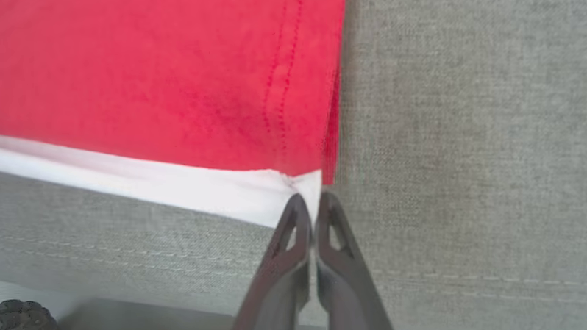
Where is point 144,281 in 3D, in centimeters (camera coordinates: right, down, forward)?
(-6.6, 5.2, 16.7)

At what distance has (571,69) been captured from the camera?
107 millimetres

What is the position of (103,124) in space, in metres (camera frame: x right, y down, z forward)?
(-0.066, -0.014, 0.131)

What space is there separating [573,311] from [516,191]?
5.2cm

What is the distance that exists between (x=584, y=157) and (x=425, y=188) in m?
0.053

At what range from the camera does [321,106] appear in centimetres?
10.9

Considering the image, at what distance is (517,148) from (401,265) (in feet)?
0.189

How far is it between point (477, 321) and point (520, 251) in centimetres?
3.2

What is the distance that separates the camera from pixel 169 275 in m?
0.162

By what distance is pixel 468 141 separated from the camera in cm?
11.8

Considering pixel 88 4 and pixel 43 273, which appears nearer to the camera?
pixel 88 4

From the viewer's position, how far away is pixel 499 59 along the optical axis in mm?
111

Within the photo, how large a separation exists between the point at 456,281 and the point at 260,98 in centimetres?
9.6

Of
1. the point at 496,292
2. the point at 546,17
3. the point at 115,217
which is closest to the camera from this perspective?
the point at 546,17

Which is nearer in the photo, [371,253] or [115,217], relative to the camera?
[371,253]

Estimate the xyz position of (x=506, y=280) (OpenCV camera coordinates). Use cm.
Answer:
(7.7, 4.2, 12.5)

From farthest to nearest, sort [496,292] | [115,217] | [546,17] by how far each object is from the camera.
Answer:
[115,217] > [496,292] > [546,17]

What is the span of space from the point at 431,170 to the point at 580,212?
0.172ft

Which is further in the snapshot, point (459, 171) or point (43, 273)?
point (43, 273)

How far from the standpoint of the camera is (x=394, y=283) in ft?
0.435

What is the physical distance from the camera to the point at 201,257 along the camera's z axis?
154mm

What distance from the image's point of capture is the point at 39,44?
135mm

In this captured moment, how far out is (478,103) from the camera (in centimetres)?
11.5
